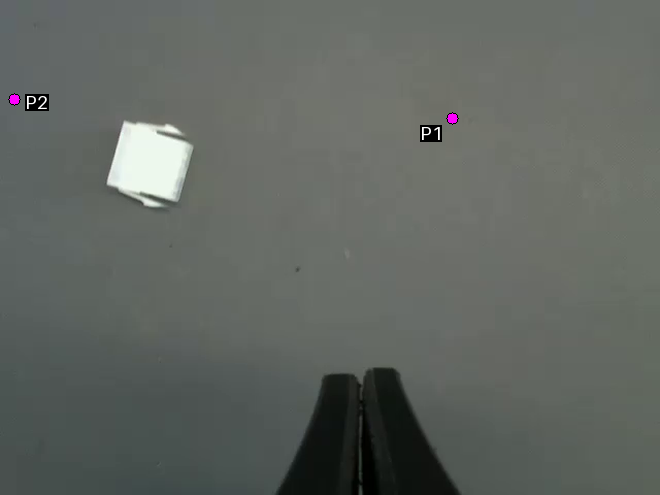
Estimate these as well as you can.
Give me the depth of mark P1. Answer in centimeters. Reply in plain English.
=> It's about 24.2 centimeters away.
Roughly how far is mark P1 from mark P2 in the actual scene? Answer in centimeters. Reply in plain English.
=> Around 17.1 centimeters.
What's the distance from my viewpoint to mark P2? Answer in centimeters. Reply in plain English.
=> Around 24.7 centimeters.
